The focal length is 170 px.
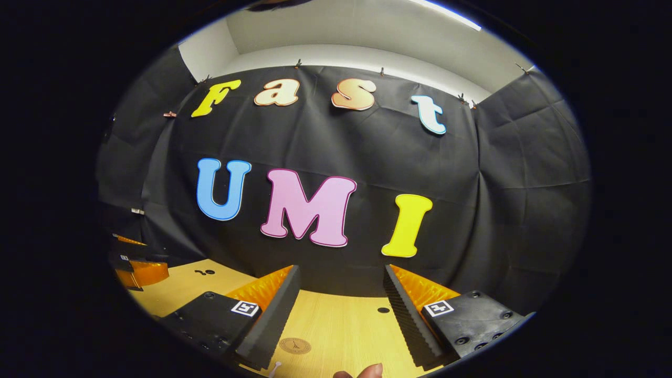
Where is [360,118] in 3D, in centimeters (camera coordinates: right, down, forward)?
(10.2, -37.4, 66.7)

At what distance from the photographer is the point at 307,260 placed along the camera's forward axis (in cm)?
66.7

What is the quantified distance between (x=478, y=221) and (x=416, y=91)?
0.844 m

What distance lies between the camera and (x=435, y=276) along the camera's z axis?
0.633 m

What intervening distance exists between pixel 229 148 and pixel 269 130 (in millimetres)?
217

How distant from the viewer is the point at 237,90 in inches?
25.00

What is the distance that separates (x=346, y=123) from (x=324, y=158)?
8.23 inches

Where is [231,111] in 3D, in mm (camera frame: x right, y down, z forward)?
(-536, -476, 631)

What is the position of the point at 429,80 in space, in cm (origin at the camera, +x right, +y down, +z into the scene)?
(63.0, -87.8, 75.8)

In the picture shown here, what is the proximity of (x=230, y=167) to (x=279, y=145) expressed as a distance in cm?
25.6

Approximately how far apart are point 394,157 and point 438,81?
0.869m

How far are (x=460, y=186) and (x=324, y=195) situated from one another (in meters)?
0.642

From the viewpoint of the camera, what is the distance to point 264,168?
0.651m

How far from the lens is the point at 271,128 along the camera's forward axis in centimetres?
65.4

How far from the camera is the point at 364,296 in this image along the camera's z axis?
2.194 feet

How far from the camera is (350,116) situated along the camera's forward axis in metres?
0.667

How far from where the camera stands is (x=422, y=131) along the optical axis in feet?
2.195

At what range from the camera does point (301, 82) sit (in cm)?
67.2
